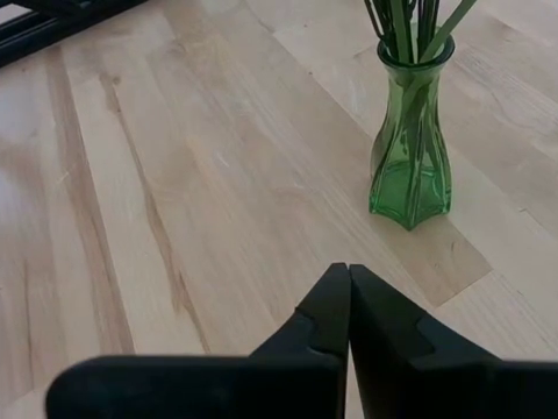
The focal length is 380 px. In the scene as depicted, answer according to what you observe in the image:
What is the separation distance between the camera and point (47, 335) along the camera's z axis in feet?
0.959

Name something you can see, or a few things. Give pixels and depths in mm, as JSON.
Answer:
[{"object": "green vase", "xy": [410, 175], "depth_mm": 236}]

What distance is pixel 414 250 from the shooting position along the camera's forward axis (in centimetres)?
25.2

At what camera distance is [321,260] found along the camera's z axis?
0.874 feet

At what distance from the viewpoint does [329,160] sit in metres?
0.314

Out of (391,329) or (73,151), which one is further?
(73,151)

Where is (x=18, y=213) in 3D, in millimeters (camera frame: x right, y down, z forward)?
(-244, 4, 375)

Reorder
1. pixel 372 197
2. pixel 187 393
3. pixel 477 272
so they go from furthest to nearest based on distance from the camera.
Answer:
pixel 372 197
pixel 477 272
pixel 187 393

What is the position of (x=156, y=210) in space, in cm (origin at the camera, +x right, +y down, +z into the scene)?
(-10.4, 0.1, 33.2)

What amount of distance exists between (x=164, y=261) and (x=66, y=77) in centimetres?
32.8

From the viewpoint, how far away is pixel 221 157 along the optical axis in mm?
347

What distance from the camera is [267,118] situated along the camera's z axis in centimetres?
36.0

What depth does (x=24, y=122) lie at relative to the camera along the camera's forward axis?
457 mm

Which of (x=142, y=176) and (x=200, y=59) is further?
(x=200, y=59)

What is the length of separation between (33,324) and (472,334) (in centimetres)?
31.5

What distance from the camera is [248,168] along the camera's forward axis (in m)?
0.332

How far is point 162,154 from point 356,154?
185 mm

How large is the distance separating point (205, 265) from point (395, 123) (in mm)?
172
